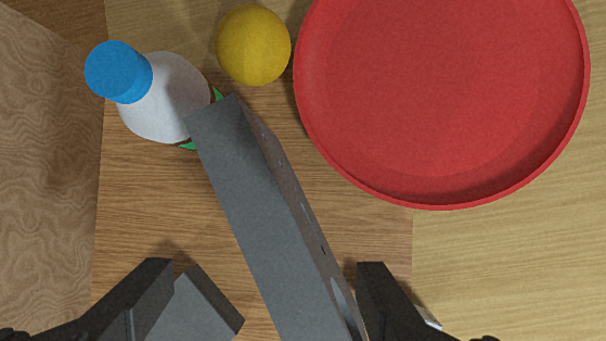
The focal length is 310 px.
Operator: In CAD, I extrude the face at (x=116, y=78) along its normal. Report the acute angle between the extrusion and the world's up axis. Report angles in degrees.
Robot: 0
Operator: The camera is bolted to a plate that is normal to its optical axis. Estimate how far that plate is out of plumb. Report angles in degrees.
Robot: 85
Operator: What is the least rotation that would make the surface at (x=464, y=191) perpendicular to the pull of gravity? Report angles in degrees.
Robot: 27
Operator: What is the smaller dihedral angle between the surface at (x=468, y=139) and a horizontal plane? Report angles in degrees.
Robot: 0
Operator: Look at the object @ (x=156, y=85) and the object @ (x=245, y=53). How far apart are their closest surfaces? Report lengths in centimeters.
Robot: 1.5
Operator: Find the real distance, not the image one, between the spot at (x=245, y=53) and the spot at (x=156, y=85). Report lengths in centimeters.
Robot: 9.1
